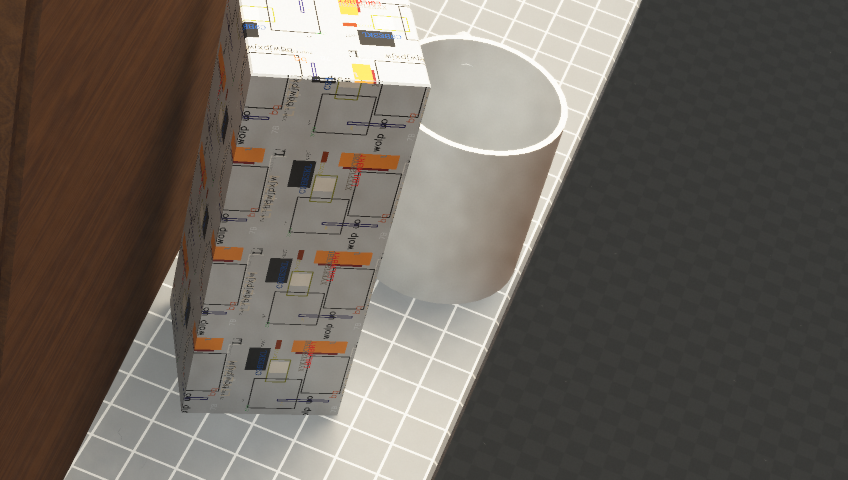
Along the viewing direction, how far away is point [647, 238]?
223.0 centimeters.
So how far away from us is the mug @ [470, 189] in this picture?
92.3 centimeters.
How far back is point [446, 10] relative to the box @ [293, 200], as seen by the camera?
34.0 centimeters.
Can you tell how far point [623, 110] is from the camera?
238.8 centimeters.
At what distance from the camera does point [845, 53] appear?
257.6 centimeters.
